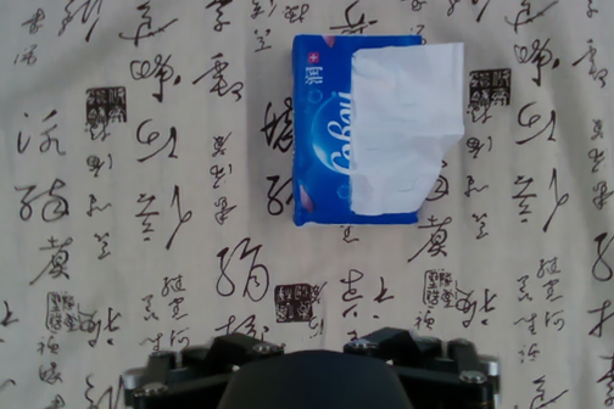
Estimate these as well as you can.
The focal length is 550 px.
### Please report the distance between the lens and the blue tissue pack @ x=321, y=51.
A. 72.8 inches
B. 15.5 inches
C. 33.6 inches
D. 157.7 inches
B.

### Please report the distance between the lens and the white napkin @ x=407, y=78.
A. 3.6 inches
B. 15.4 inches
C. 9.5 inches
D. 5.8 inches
B.

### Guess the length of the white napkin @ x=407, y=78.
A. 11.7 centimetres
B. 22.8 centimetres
A.

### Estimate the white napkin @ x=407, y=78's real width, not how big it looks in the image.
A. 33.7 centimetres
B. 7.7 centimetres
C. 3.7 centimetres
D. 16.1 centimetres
B.

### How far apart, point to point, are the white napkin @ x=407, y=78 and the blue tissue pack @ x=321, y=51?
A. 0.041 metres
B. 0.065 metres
B.

